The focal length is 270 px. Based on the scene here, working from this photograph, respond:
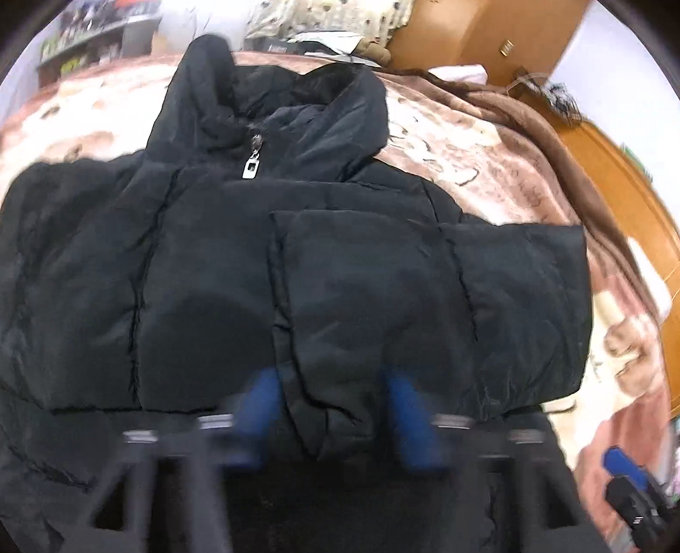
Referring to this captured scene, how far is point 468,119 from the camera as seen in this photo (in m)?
0.634

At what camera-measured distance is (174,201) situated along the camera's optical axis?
122 millimetres

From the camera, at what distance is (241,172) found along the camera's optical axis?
0.204m

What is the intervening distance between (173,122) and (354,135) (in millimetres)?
178

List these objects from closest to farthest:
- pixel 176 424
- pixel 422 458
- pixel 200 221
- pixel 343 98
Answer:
pixel 422 458 → pixel 176 424 → pixel 200 221 → pixel 343 98

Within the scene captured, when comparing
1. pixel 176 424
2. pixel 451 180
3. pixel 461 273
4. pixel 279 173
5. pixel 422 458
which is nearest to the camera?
pixel 422 458

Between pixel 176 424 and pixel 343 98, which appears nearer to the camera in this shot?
pixel 176 424

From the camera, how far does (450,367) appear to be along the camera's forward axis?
0.386ft

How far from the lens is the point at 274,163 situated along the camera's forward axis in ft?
0.704

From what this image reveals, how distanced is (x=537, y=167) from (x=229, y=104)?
658mm

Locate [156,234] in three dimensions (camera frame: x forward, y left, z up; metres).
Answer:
(0.112, 0.093, 0.024)

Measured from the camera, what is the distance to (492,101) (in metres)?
0.583

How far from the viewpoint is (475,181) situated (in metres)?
0.434

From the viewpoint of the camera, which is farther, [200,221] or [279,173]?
[279,173]

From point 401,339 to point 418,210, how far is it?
0.532ft

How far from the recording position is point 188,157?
0.610ft

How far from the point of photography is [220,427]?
64 millimetres

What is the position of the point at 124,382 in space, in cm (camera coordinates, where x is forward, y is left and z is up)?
(8.4, 9.8, -4.5)

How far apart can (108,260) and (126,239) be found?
0.59 inches

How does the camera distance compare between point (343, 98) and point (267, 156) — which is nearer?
point (267, 156)

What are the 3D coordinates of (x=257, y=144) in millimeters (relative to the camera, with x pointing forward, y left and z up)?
(208, 71, 118)

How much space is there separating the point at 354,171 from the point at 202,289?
0.596 feet

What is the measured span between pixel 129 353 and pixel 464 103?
988mm
